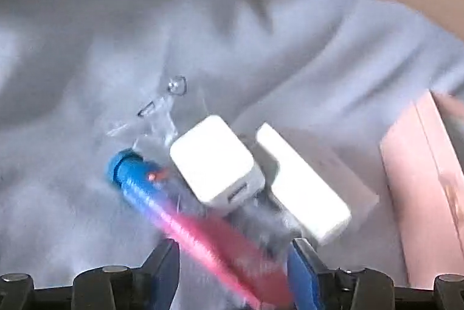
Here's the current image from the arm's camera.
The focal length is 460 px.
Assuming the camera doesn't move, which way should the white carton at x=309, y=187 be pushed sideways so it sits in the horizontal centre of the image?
Left.
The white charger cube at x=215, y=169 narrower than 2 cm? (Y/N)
N.
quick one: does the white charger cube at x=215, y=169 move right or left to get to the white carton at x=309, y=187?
Right.
